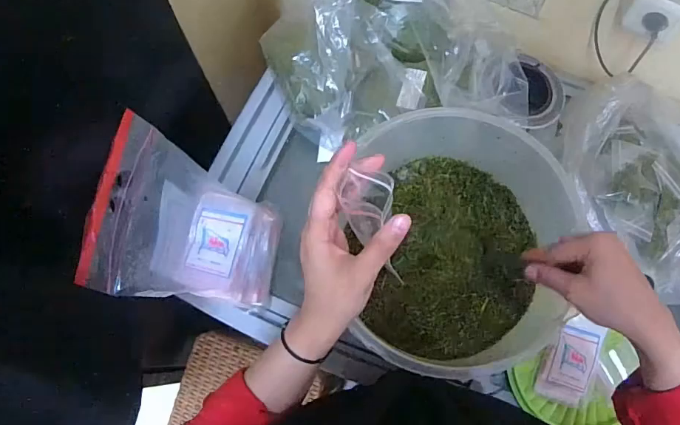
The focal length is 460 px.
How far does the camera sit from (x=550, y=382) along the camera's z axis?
0.513 m

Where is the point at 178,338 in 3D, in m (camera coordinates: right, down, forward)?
(-0.317, 0.255, 0.840)

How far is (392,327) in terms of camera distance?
0.458 metres

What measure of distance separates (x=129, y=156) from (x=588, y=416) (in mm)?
650

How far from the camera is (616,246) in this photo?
0.980 feet

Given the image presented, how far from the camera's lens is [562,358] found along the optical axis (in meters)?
0.517

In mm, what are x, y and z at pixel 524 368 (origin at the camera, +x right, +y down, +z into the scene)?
(228, 207, 526)

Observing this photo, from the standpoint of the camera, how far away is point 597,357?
0.517 meters

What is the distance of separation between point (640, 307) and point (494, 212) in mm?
233

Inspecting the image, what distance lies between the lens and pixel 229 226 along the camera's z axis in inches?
21.54

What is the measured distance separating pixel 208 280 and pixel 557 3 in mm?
604

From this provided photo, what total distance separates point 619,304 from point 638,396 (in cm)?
10.4

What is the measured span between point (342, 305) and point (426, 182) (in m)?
0.233

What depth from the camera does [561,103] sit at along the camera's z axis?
52.7cm

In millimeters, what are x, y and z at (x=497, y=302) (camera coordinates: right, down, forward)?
(164, 100, 460)

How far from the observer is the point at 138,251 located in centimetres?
46.9

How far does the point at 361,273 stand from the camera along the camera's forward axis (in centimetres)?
30.6
